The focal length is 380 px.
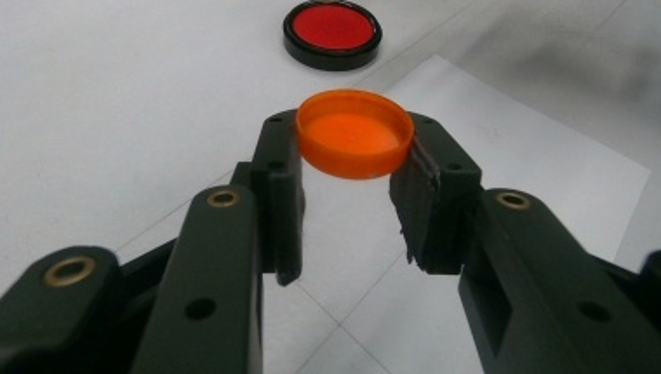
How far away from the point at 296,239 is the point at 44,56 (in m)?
0.246

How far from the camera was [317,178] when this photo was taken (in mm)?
199

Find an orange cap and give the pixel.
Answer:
[353,131]

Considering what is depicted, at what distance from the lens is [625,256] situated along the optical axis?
19.0cm

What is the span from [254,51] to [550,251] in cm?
23.5

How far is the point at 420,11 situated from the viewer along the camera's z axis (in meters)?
0.304

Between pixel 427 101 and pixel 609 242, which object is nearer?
pixel 609 242

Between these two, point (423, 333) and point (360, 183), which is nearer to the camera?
point (423, 333)

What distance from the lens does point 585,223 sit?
19.9 centimetres

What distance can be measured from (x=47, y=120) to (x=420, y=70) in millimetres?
229

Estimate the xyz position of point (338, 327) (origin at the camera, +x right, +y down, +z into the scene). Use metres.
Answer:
(0.003, 0.058, 0.157)

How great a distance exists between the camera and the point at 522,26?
1.005ft

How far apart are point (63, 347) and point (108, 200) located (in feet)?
0.504

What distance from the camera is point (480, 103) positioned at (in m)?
0.246

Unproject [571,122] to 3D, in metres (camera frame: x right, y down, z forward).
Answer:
(0.155, -0.042, 0.245)

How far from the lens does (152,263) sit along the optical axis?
0.238 feet

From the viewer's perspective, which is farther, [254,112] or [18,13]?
[18,13]

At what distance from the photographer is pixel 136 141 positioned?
0.200m
